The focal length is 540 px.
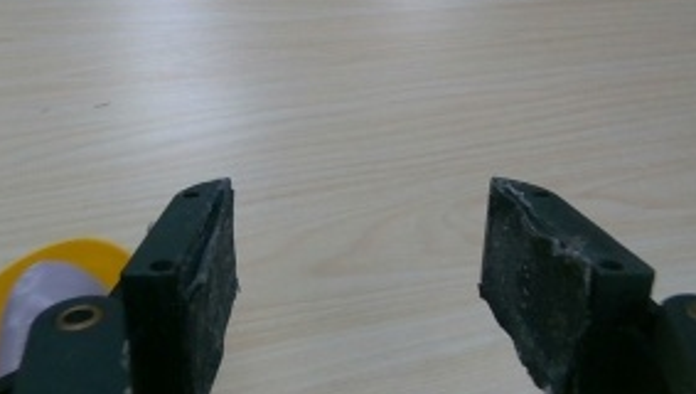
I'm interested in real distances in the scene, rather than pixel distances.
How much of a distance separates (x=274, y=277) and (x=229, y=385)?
0.054 m

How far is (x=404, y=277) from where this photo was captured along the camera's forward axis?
25.5 cm

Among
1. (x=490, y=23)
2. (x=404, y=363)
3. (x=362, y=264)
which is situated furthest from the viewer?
(x=490, y=23)

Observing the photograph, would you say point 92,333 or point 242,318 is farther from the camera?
point 242,318

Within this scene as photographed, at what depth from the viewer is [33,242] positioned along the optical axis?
246 millimetres

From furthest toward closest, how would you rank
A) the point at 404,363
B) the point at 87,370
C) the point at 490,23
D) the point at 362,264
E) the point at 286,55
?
the point at 490,23 > the point at 286,55 > the point at 362,264 > the point at 404,363 > the point at 87,370

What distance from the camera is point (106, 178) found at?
27.9cm

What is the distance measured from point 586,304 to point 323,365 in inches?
6.34

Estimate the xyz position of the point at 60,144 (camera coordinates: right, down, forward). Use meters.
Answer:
(-0.165, -0.030, 0.295)

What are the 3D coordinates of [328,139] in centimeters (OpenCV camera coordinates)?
(-1.2, -3.5, 32.0)

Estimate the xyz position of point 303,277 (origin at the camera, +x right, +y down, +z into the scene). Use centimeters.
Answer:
(-2.1, 3.7, 24.9)

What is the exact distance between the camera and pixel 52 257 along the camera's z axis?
0.176 m

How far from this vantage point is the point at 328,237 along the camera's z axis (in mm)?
267

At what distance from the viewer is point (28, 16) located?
392mm

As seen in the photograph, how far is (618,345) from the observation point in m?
0.075

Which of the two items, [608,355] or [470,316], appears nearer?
[608,355]

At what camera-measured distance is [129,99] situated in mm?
330

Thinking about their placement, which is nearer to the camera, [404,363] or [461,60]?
[404,363]

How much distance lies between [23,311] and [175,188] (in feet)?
0.512

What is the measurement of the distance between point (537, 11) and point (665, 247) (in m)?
0.264

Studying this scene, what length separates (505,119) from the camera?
13.84 inches

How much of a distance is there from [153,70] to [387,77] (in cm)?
16.1

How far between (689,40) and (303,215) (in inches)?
15.14
